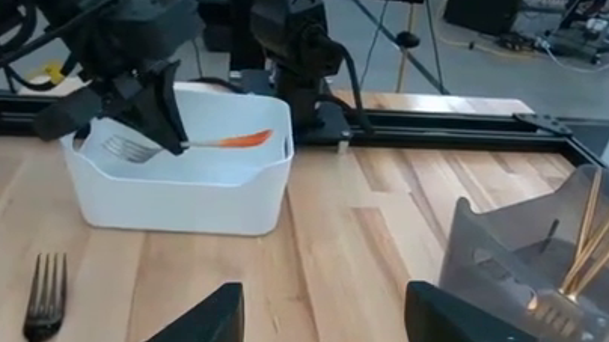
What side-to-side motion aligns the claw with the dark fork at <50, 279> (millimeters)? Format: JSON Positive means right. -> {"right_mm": -193}
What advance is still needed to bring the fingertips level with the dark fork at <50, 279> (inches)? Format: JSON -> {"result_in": 9.4}
